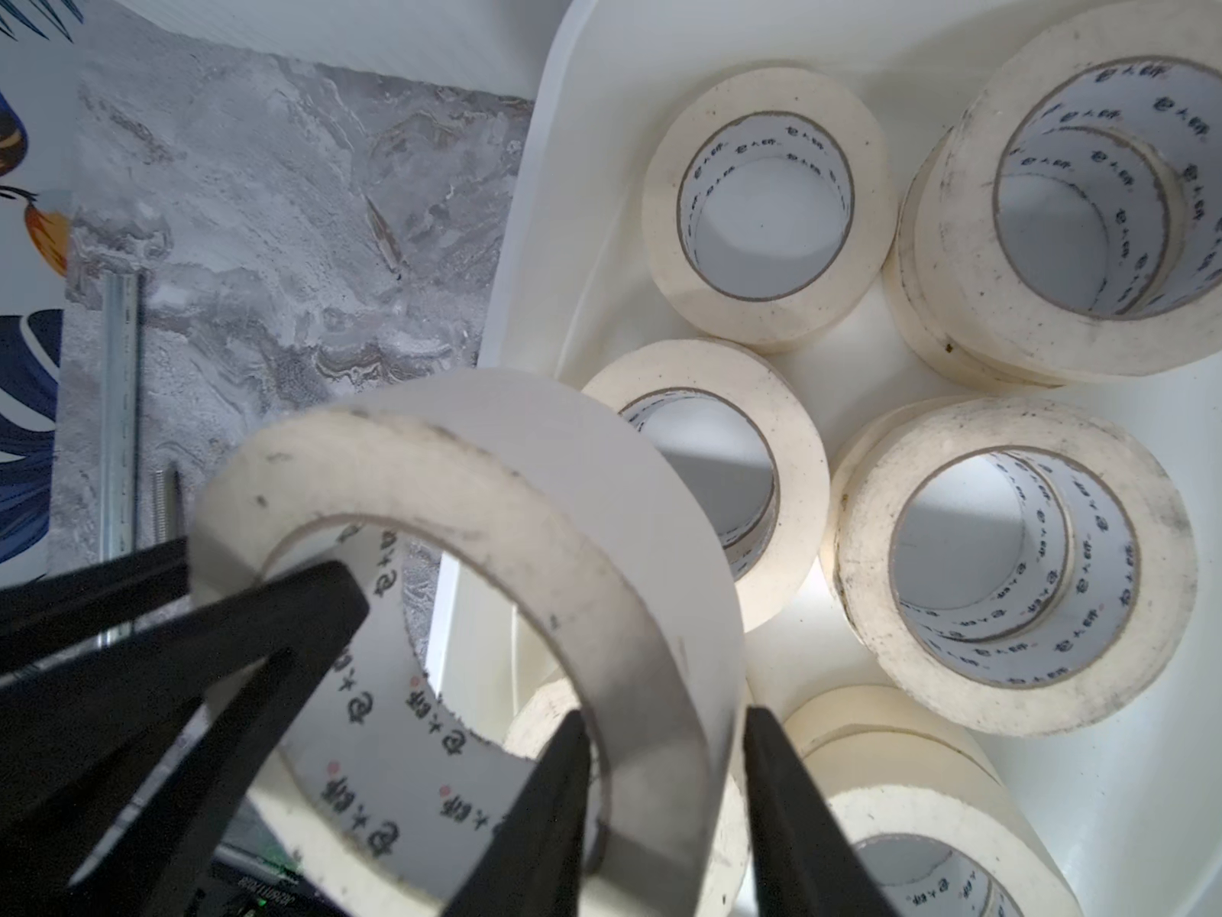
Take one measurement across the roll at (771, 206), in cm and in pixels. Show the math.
Actual size: about 12.0 cm
Edges: (651, 161), (887, 250)
Size in pixels = sqrt((887 - 651)^2 + (250 - 161)^2) = 252 px
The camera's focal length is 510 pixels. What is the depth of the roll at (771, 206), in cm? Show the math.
Depth = focal length * actual size / size in pixels = 510 * 12.0 / 252 = 24.3 cm
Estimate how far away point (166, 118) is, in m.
0.363
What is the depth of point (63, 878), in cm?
8.7
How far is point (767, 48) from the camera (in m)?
0.257
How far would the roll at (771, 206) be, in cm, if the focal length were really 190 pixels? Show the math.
Depth = focal length * actual size / size in pixels = 190 * 12.0 / 252 = 9.0 cm
